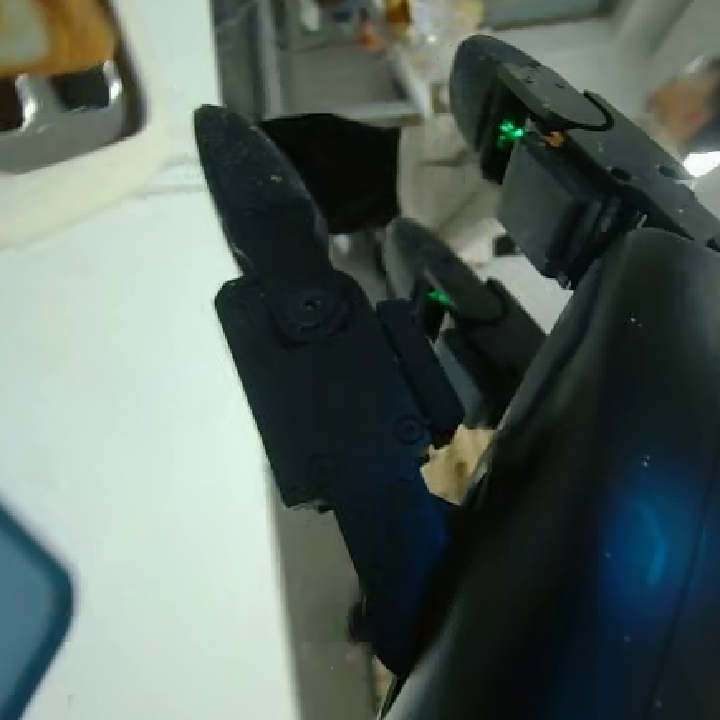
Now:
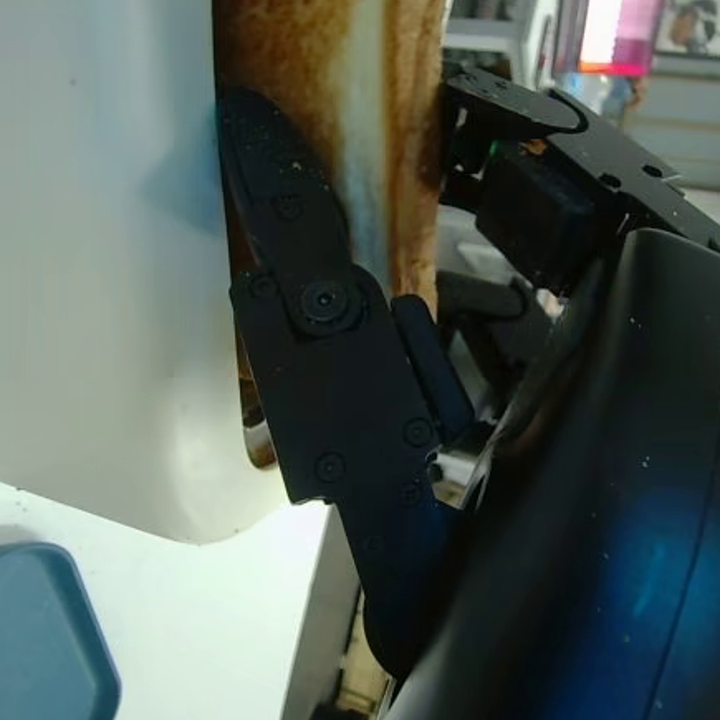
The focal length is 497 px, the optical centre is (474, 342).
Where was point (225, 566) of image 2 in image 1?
[155, 453]
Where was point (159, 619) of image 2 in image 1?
[97, 505]
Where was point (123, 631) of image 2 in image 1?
[58, 518]
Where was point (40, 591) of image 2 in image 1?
out of view
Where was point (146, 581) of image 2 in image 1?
[63, 471]
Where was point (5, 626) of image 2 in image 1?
out of view
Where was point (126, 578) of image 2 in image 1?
[37, 469]
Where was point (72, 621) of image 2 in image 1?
out of view
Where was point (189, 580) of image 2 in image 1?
[116, 467]
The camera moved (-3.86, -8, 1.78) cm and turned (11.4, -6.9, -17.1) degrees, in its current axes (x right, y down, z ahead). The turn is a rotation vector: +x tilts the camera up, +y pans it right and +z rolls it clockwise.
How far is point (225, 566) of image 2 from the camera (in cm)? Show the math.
Match in image 1: (155, 453)
Lens distortion: small
With the camera's turn undone = (155, 453) rotated by (-11.4, 6.9, 17.1) degrees = (190, 459)
Disparity in y = 459 - 566 = -107 px
Pixels from centre = 459 - 342 = 117 px
Depth = (focal length × move down - pixels from centre × move ahead) / disparity = (497 × (-8) - 117 × 1.78) / (-107) = (-3976 - 208.26) / (-107) = -4184.26 / (-107) = 39.1 cm
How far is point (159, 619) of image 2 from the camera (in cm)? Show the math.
Match in image 1: (97, 505)
Lens distortion: small
With the camera's turn undone = (97, 505) rotated by (-11.4, 6.9, 17.1) degrees = (120, 491)
Disparity in y = 491 - 619 = -128 px
Pixels from centre = 491 - 342 = 149 px
Depth = (focal length × move down - pixels from centre × move ahead) / disparity = (497 × (-8) - 149 × 1.78) / (-128) = (-3976 - 265.22) / (-128) = -4241.22 / (-128) = 33.1 cm
